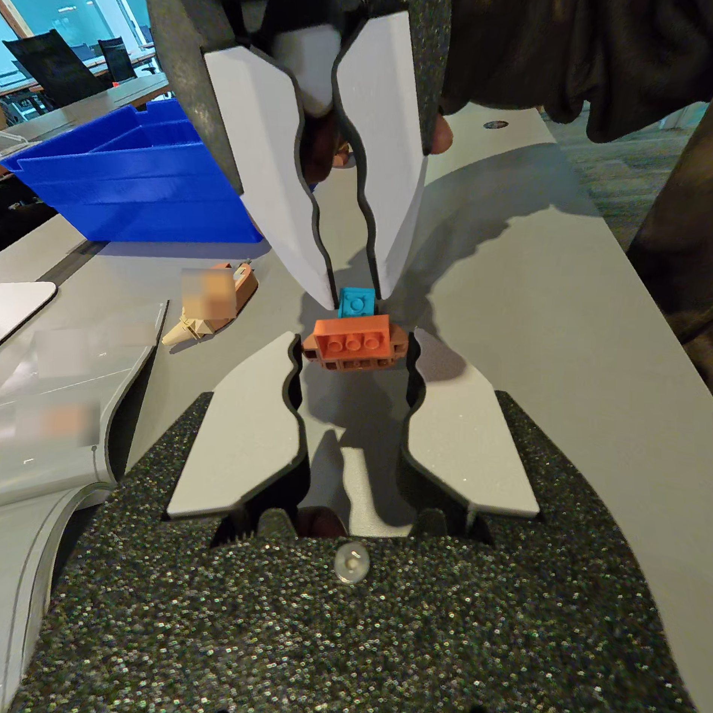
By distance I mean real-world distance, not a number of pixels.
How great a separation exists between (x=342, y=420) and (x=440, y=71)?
0.543 feet

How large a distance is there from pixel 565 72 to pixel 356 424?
31.1cm

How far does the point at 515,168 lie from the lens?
0.36m

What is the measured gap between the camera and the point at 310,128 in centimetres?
14.5

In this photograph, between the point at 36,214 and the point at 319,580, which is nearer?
the point at 319,580

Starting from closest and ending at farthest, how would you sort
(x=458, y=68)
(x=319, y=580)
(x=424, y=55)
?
(x=319, y=580) → (x=424, y=55) → (x=458, y=68)

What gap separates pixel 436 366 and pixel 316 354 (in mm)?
60

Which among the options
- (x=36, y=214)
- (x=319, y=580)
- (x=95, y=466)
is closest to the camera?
(x=319, y=580)

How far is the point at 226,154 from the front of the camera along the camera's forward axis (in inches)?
4.18

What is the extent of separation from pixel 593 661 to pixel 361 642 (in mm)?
31

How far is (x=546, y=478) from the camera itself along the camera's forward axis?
0.221ft

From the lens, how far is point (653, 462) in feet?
0.49

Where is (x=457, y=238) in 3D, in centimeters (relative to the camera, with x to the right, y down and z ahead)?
(9.7, -11.3, 29.2)

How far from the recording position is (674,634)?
0.11 meters

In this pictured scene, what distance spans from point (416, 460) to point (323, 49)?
0.15m

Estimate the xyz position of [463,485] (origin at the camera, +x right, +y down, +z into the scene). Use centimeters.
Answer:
(2.3, 2.8, 6.6)

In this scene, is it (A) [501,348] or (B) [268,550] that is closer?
(B) [268,550]

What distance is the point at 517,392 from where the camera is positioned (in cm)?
18.3

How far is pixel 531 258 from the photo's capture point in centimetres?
25.8

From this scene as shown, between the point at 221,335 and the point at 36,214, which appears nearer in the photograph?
the point at 221,335

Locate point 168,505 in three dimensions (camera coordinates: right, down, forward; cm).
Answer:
(-3.8, 3.1, 6.2)

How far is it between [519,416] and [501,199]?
0.32 metres

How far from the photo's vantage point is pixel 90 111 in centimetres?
170.9
